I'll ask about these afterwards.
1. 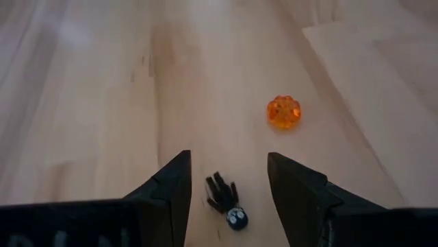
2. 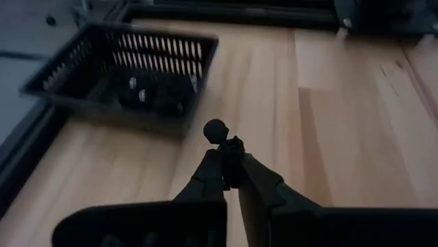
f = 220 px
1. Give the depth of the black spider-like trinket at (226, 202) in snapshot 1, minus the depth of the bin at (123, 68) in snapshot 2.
-14.8 cm
